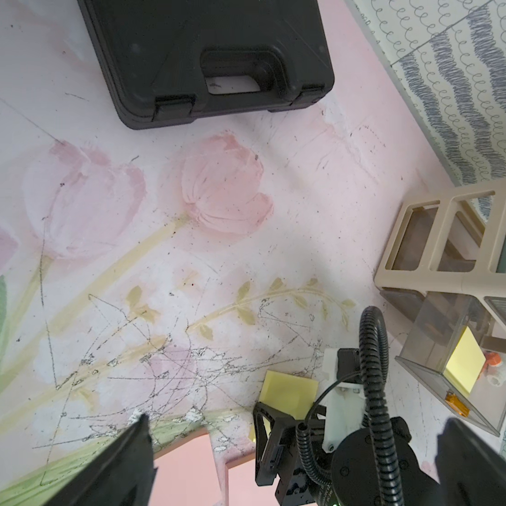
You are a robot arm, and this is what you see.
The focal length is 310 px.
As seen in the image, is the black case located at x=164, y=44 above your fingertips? yes
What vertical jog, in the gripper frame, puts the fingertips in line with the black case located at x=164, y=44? up: 12.6 centimeters
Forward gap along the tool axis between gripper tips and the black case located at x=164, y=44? 23.6 centimeters
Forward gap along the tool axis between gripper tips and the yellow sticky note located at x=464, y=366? 25.6 centimeters
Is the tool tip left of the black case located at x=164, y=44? no
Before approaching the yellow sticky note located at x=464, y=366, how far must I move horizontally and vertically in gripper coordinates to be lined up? right: 23.2 centimeters, then down: 21.9 centimeters
